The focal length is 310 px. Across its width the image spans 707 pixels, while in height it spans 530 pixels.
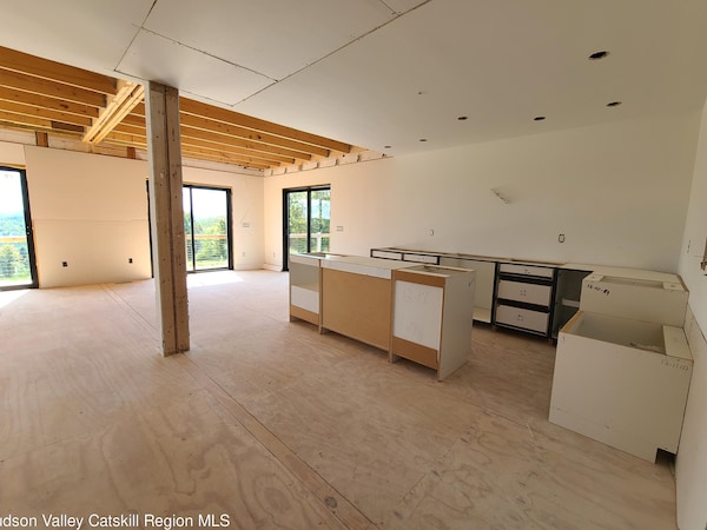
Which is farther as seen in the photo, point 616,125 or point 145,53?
point 616,125

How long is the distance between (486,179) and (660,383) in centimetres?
337

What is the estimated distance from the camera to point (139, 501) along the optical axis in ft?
4.92

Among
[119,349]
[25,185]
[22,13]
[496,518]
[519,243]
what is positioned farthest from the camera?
[25,185]

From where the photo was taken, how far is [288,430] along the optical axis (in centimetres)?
202

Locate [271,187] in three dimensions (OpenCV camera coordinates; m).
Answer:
(-2.23, -2.11, 8.43)

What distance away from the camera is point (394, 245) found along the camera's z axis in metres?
5.78

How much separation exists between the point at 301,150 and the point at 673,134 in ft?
17.7

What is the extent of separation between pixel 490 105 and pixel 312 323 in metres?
3.12

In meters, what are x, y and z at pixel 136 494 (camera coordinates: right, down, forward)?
(-1.07, 1.13, 1.54)

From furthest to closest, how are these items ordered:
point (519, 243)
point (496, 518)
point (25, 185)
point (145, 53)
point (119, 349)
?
point (25, 185) → point (519, 243) → point (119, 349) → point (145, 53) → point (496, 518)

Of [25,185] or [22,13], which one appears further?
[25,185]

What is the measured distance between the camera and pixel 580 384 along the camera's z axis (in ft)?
6.60

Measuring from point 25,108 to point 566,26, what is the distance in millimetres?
6472

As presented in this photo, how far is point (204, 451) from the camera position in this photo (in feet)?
5.96

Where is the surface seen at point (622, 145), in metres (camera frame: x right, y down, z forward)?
(3.06, -1.36, 3.43)

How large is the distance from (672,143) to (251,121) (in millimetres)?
5166

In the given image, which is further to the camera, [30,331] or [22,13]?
[30,331]

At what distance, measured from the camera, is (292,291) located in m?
4.11

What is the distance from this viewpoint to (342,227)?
22.0 feet

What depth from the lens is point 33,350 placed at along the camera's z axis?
3.15 meters

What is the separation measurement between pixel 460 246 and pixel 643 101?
102 inches

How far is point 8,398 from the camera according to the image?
2316 millimetres
